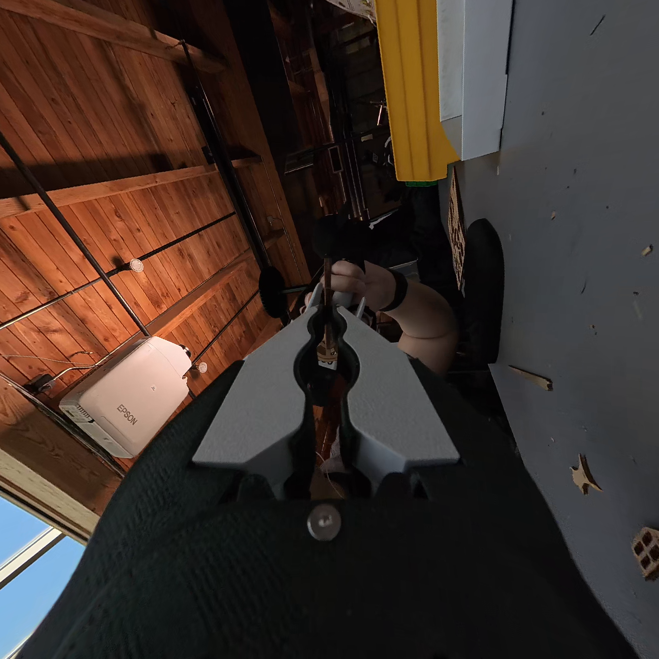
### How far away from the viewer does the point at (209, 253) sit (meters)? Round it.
3.81 m

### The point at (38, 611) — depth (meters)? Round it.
2.54 m

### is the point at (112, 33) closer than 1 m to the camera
No

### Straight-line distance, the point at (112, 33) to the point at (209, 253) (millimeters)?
2154 mm

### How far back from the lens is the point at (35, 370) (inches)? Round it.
79 in

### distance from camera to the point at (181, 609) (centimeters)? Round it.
4 cm

